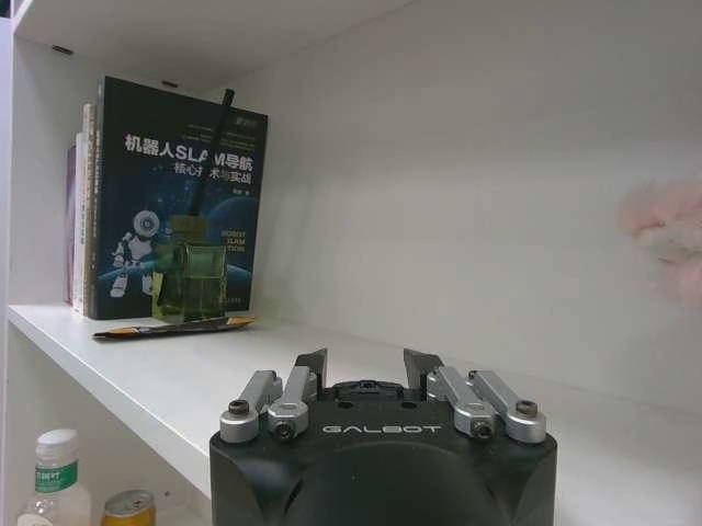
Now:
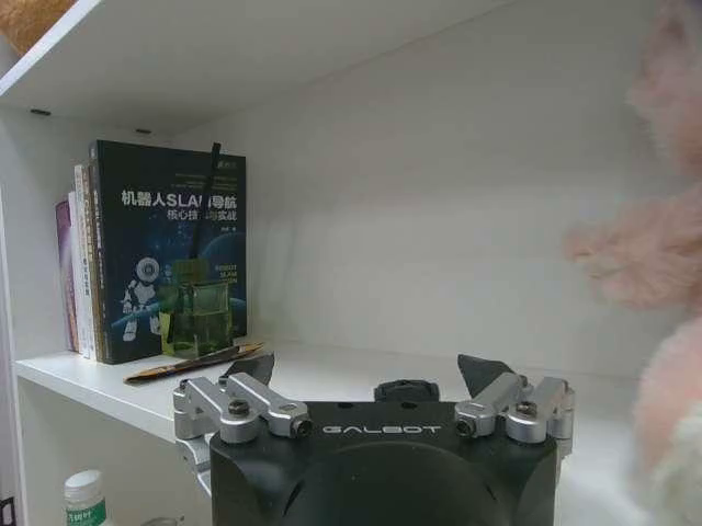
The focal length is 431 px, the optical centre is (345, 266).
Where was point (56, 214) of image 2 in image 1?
[67, 159]
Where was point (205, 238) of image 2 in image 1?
[214, 198]
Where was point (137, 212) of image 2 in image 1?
[140, 159]
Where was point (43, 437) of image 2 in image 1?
[29, 388]
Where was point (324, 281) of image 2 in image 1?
[333, 257]
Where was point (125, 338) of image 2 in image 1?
[113, 293]
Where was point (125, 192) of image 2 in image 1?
[130, 136]
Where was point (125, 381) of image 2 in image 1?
[93, 337]
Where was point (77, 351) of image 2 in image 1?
[71, 303]
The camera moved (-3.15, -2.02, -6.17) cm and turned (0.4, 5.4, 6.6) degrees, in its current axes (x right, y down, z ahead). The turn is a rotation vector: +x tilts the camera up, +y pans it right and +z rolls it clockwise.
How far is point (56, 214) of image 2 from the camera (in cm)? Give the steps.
Match in image 1: (67, 159)
Lens distortion: small
Without the rotation = (67, 159) rotated by (-0.4, -5.4, -6.6) degrees = (-5, 192)
Disparity in x = -5 - 56 = -61 px
Pixels from centre = -5 - 345 = -350 px
Depth = (focal length * move right - pixels from centre * move ahead) / disparity = (431 * (-3.15) - (-350) * (-6.17)) / (-61) = (-1357.65 - 2159.5) / (-61) = -3517.15 / (-61) = 57.7 cm
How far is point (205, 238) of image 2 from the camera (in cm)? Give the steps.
Match in image 1: (214, 198)
Lens distortion: small
Without the rotation = (214, 198) rotated by (-0.4, -5.4, -6.6) degrees = (161, 217)
Disparity in x = 161 - 205 = -44 px
Pixels from centre = 161 - 345 = -184 px
Depth = (focal length * move right - pixels from centre * move ahead) / disparity = (431 * (-3.15) - (-184) * (-6.17)) / (-44) = (-1357.65 - 1135.28) / (-44) = -2492.93 / (-44) = 56.7 cm
